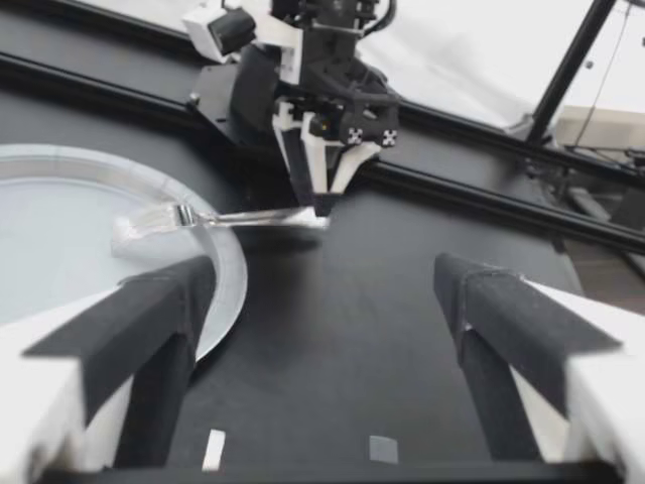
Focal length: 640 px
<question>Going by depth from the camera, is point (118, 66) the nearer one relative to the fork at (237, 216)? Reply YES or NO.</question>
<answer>NO</answer>
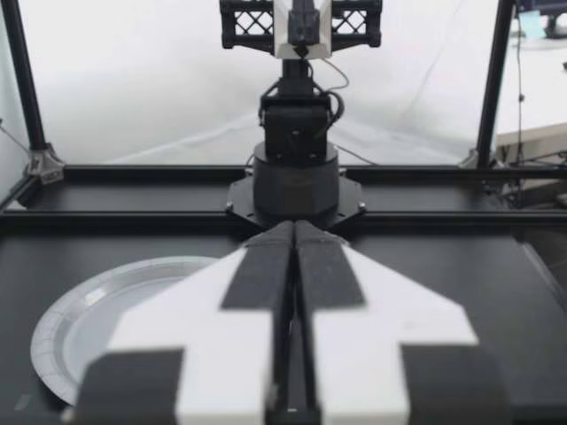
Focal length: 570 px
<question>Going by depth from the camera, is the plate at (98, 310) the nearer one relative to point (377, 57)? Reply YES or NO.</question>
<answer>YES</answer>
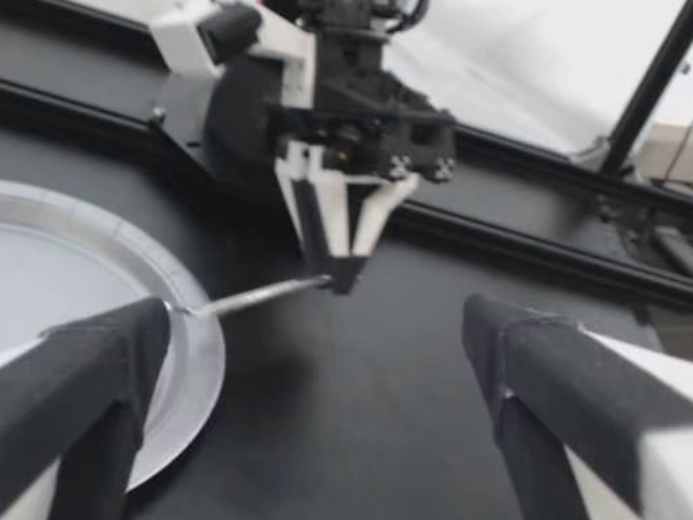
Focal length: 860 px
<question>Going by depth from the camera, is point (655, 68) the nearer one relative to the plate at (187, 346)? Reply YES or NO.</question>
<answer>NO</answer>
